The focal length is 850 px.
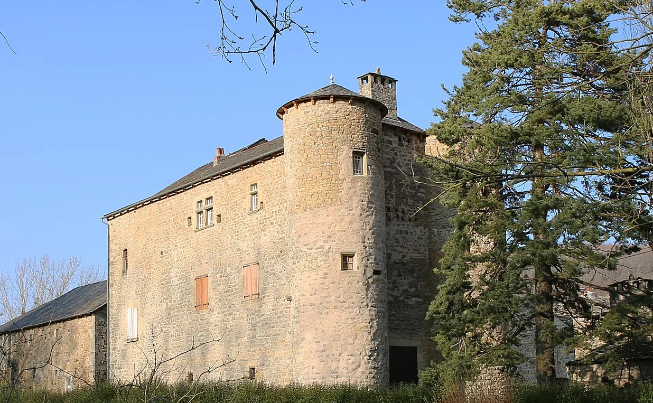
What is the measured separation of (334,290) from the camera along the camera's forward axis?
75.3 ft

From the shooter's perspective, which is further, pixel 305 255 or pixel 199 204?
pixel 199 204

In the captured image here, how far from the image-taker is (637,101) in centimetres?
943

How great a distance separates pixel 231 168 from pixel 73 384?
467 inches

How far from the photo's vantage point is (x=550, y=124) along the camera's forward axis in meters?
19.2

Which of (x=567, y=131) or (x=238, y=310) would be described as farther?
(x=238, y=310)

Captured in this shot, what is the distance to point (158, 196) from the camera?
103 ft

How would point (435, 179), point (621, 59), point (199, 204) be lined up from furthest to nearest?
point (199, 204)
point (435, 179)
point (621, 59)

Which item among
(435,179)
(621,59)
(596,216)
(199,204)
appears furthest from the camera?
(199,204)

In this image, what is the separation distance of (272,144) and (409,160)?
5.68m

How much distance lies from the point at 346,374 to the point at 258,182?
286 inches

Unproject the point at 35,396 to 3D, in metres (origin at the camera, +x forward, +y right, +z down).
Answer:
(23.23, -7.97, 5.36)

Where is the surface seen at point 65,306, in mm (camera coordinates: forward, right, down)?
(37501, -11508, 4620)

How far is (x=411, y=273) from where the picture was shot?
25.0 metres

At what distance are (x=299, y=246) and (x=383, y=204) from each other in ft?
8.80

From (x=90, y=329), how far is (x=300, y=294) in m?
13.4

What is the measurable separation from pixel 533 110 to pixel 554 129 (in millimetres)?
2793

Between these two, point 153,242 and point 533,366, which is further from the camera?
point 153,242

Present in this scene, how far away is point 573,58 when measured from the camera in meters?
15.7

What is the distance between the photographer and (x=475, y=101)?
66.4 feet

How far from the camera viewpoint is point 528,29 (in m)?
19.8

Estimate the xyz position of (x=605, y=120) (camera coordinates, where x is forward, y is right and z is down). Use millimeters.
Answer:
(18937, 6158, -1783)

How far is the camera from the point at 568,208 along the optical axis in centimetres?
1892
